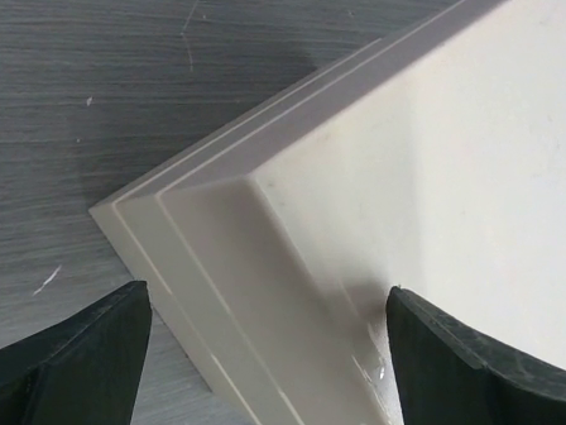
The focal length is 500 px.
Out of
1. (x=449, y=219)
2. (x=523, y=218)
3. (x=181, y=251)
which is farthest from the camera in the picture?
(x=181, y=251)

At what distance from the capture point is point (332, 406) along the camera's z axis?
0.18 metres

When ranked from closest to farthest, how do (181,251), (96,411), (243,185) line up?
1. (96,411)
2. (243,185)
3. (181,251)

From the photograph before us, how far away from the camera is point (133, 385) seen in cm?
12.9

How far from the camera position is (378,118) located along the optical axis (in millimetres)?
150

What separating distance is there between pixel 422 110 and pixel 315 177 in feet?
0.16

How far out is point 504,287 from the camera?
18.1cm

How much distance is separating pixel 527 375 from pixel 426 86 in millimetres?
104

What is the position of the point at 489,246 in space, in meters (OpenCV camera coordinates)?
(0.073, 0.012, 0.176)

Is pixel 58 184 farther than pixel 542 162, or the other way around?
pixel 58 184

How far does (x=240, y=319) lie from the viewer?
20.7cm

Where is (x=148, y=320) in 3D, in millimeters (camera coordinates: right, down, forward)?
(-40, 32, 145)

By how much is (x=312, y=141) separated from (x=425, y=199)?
46mm

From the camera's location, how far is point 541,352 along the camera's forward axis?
0.629 ft

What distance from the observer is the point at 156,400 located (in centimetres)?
35.1

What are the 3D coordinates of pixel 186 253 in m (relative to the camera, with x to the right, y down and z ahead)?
(-0.042, 0.018, 0.212)

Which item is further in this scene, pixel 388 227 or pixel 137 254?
pixel 137 254

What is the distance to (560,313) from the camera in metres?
0.20

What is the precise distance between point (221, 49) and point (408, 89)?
260mm

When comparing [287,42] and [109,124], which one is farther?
[287,42]

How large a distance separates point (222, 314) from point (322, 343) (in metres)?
0.08

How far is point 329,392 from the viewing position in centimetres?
17.6

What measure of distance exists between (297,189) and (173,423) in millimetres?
288
